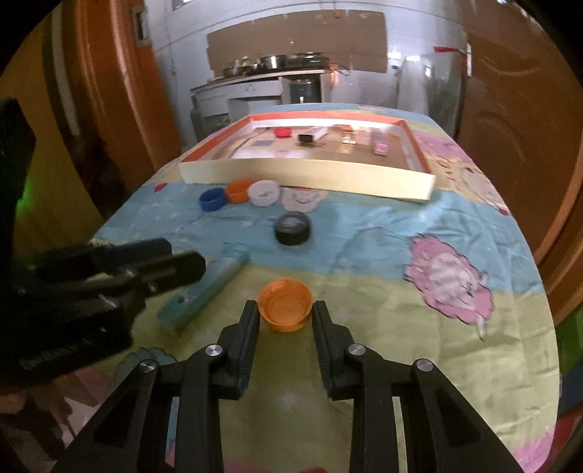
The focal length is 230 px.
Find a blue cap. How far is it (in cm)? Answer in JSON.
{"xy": [211, 199], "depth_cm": 22.7}
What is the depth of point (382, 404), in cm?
4.9
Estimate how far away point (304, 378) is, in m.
0.104
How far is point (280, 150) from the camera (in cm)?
29.6
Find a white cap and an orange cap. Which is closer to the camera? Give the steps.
White cap: at (264, 193), depth ≈ 22.0 cm
Orange cap: at (286, 299), depth ≈ 12.3 cm
Depths: 12.3 < 22.0
Closer to the camera: orange cap
